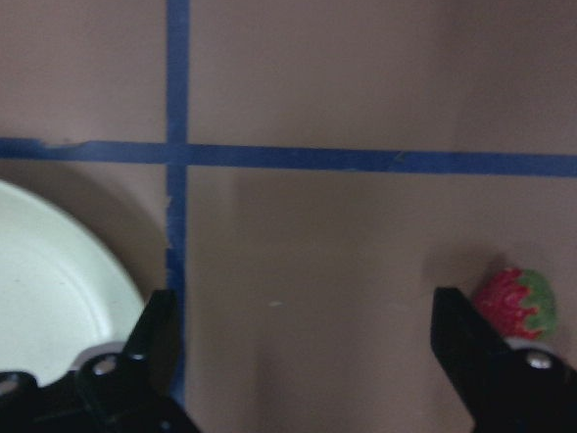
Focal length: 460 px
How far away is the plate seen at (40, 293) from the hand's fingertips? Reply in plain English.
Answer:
13.9 cm away.
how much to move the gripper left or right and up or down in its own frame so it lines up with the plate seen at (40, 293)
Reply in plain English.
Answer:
The gripper should go 12.5 cm to the left and 2.1 cm down.
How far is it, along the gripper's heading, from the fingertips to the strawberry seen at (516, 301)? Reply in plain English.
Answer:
About 3.3 cm along the axis.
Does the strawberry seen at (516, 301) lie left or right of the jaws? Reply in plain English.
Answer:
Right, judging by the image.
